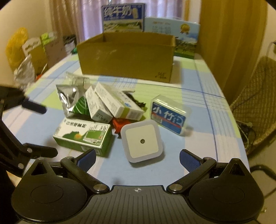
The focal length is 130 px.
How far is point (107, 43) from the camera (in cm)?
34.3
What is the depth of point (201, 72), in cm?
48.2
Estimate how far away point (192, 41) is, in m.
0.512
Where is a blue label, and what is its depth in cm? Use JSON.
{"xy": [169, 117], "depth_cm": 25.2}
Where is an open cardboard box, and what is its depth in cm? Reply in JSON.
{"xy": [126, 57], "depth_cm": 36.9}
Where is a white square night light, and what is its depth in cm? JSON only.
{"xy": [142, 141], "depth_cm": 20.7}
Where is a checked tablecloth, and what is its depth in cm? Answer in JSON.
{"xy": [198, 107], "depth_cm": 32.9}
